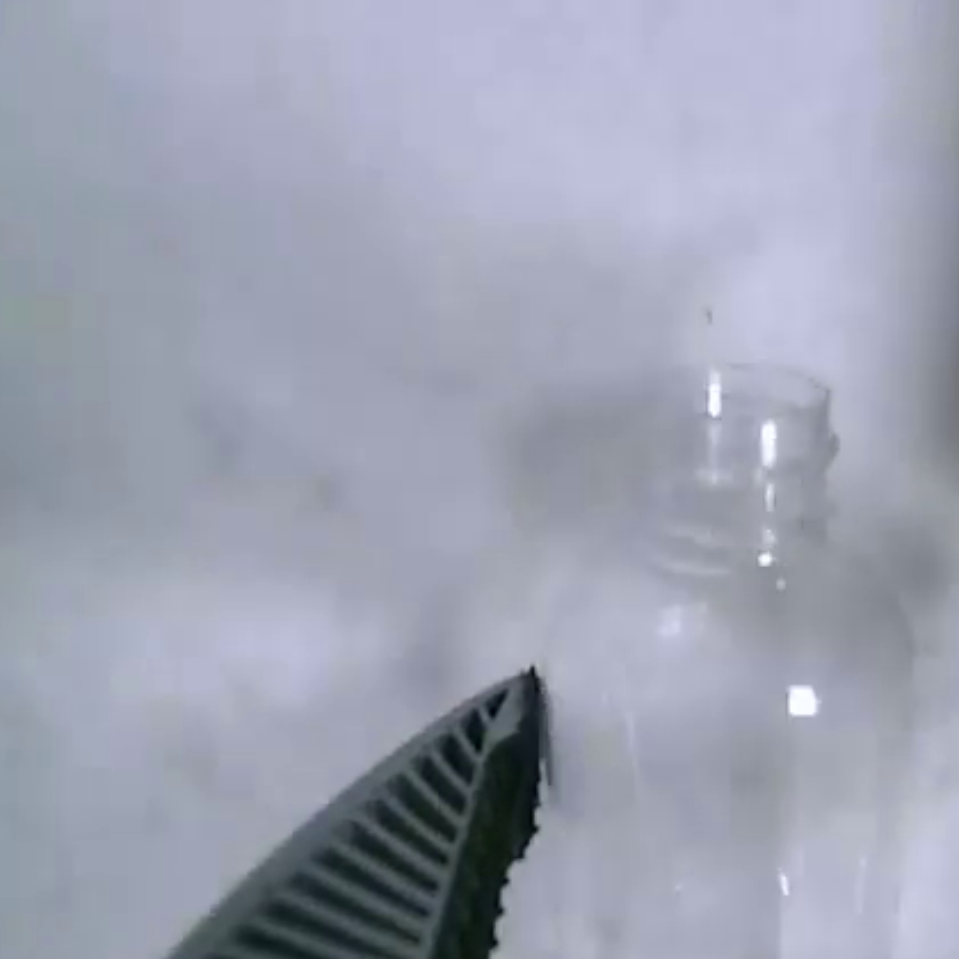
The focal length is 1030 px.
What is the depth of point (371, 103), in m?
0.105
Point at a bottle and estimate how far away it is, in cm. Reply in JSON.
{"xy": [724, 672], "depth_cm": 12.4}
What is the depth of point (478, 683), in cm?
13.4
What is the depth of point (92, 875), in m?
0.146
